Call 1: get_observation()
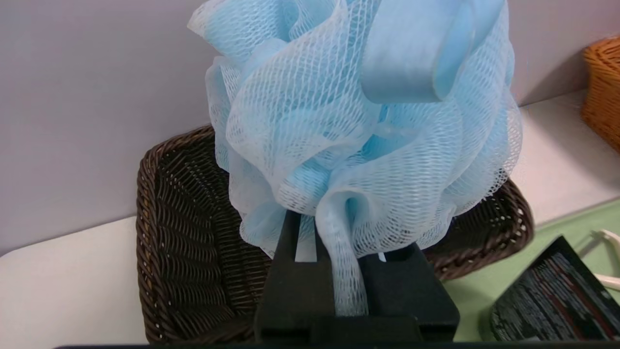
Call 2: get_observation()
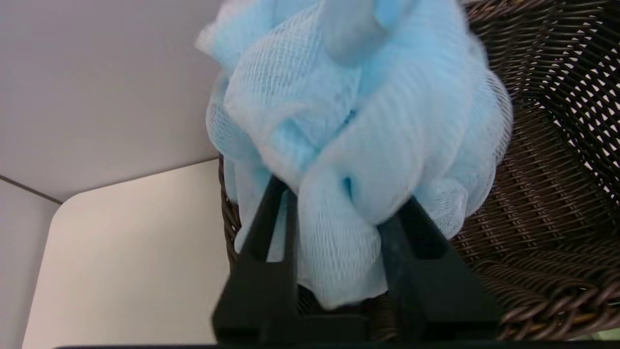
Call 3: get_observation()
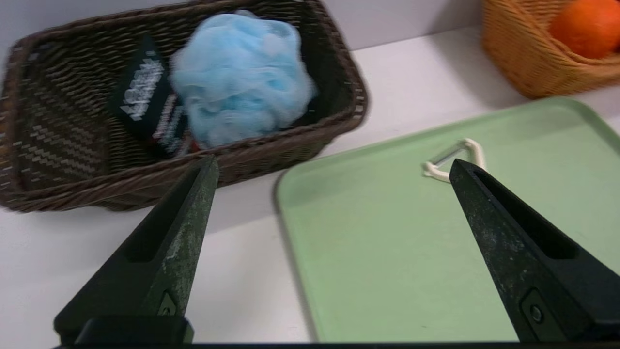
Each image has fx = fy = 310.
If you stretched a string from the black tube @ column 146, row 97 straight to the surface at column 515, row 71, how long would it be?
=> 414 millimeters
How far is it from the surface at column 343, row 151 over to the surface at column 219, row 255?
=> 171 millimeters
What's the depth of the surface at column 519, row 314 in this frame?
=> 83 millimeters
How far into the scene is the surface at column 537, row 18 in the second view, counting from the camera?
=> 219 millimeters
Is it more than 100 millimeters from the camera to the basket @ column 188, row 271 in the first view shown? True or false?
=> True
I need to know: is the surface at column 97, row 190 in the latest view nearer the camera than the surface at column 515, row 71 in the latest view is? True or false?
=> True
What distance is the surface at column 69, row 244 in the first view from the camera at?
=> 361 millimeters
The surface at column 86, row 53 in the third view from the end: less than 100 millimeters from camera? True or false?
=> False
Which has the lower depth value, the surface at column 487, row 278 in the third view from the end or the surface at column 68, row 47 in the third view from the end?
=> The surface at column 68, row 47 in the third view from the end
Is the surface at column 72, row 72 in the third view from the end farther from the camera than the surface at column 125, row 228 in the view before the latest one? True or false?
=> False
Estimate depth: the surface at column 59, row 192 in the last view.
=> 219 millimeters
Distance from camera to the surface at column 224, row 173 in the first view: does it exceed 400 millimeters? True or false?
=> False
